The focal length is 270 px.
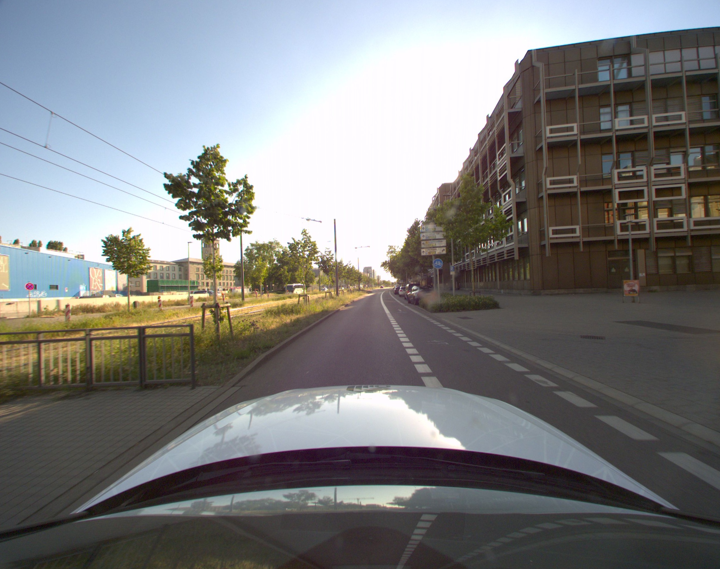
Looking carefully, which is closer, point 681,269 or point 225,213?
point 225,213

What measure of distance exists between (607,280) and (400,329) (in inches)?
895

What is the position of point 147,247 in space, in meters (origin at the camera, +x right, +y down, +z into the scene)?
(-14.26, -2.30, 17.62)

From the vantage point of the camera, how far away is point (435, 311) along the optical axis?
1596 centimetres

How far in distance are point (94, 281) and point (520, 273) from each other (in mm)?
72383

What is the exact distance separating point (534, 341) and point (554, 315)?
598 centimetres

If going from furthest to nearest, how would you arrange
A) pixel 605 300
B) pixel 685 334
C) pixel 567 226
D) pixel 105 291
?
pixel 105 291
pixel 567 226
pixel 605 300
pixel 685 334

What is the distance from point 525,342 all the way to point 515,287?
74.5 ft

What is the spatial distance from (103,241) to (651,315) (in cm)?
2784

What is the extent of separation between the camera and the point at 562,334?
24.8 ft

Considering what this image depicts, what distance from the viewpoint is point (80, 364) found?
181 inches

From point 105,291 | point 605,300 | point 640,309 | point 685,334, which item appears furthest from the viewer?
point 105,291

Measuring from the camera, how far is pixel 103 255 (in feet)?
55.4

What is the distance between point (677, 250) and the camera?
2180 cm

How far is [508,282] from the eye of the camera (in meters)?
28.5

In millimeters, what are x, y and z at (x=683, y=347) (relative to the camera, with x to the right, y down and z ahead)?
(6726, 1341, 5685)

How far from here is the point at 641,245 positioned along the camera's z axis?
21950 mm

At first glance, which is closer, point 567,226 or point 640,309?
point 640,309

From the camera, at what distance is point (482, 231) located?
16.9 meters

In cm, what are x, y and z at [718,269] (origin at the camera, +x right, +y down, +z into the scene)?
(2834, -108, 2160)

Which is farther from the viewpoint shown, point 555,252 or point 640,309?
point 555,252

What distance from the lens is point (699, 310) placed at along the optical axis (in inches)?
428

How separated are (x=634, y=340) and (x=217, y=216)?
417 inches
